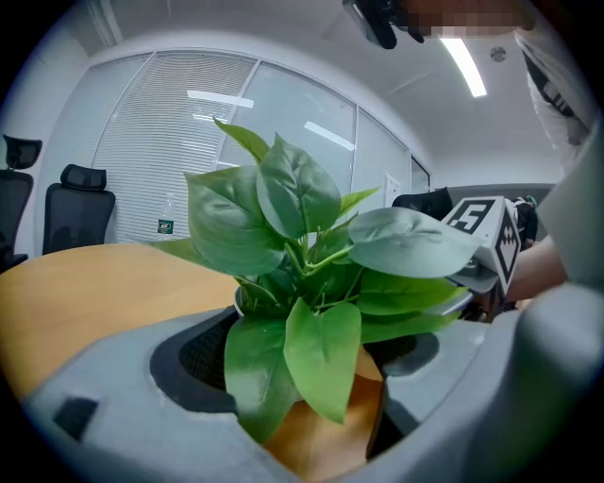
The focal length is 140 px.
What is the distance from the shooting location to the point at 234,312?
8.9 centimetres

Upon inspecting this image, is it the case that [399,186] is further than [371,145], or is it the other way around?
[399,186]

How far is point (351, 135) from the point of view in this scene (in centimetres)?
124.8

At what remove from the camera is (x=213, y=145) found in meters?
0.766

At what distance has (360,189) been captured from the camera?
52.75 inches

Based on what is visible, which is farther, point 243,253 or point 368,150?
point 368,150

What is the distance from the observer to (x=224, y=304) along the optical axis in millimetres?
227

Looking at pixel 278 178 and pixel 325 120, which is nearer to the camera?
pixel 278 178

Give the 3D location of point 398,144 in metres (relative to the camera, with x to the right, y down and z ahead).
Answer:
(1.406, -1.405, 1.658)

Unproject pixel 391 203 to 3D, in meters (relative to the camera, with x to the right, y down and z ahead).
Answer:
(1.083, -0.446, 1.586)

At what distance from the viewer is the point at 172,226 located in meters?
0.468

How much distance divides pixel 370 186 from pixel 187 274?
5.364 ft

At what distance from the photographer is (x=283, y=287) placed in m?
0.103

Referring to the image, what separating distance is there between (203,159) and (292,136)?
685mm

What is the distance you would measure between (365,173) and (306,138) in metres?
0.723

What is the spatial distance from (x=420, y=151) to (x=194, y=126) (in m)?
3.300

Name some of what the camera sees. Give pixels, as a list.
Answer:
- flower pot (238, 296)

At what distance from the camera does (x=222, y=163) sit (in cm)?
80.8
